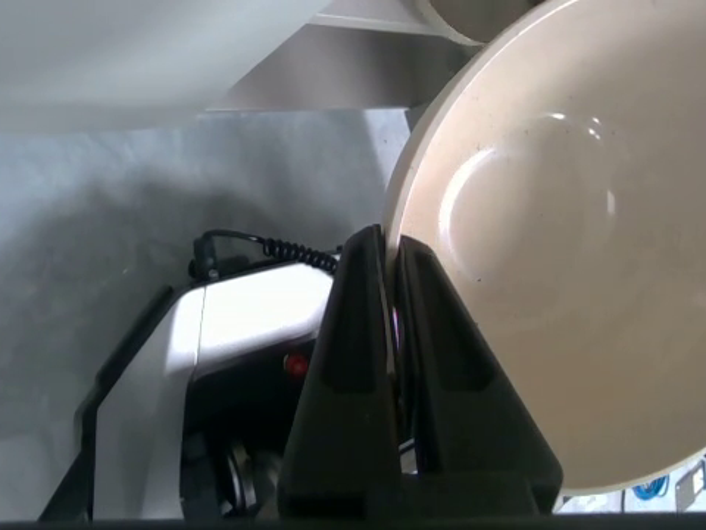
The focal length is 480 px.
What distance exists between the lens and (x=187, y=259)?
697mm

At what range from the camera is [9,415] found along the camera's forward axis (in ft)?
1.92

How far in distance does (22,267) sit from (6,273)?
0.059 feet

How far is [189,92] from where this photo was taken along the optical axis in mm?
416

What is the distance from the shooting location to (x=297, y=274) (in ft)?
2.10

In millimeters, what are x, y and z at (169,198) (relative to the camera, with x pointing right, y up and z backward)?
(-261, 95, -678)

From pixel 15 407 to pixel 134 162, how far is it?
348mm

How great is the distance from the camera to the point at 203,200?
2.312ft

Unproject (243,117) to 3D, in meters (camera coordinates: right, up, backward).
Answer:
(-0.166, 0.224, -0.724)

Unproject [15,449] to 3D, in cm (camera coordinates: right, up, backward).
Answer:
(-42.7, -23.4, -59.2)

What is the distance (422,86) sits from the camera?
762 millimetres

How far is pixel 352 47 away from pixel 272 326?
16.27 inches

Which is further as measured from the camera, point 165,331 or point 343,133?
point 343,133

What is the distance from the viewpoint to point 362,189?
857 mm

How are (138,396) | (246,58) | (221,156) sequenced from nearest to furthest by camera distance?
1. (246,58)
2. (138,396)
3. (221,156)

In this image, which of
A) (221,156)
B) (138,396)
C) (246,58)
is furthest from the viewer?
(221,156)

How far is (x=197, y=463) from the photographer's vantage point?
1.870 feet

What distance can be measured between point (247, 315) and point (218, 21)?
0.38 meters

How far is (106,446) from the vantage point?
509mm

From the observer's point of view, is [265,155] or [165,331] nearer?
[165,331]

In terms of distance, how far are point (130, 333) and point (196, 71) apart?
0.39 m

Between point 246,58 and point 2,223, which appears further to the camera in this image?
point 2,223

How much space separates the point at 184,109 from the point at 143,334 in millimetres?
278
